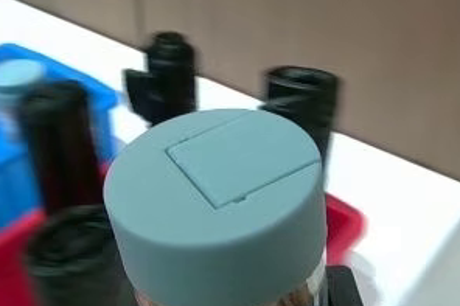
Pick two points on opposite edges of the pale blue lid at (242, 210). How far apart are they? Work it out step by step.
Actual span ≈ 4.1 cm
Opposite edges: (110, 219), (323, 206)
Apparent span = √((323 − 110)² + (219 − 206)²) = 213 px
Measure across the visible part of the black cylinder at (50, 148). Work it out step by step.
Actual span ≈ 3.5 cm
Opposite edges: (28, 152), (91, 142)
Apparent span = √((91 − 28)² + (152 − 142)²) = 64 px
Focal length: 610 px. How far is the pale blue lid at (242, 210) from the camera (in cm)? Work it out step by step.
Distance = focal length × actual span ÷ apparent span = 610 × 4.1 ÷ 213 = 11.7 cm
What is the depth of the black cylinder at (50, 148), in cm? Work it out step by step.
Distance = focal length × actual span ÷ apparent span = 610 × 3.5 ÷ 64 = 33.4 cm
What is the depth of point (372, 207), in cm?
51.1
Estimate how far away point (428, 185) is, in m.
0.533
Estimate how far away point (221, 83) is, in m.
0.685
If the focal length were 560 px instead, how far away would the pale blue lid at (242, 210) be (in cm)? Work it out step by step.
Distance = focal length × actual span ÷ apparent span = 560 × 4.1 ÷ 213 = 10.8 cm
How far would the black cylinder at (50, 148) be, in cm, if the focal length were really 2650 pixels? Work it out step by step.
Distance = focal length × actual span ÷ apparent span = 2650 × 3.5 ÷ 64 = 144.9 cm
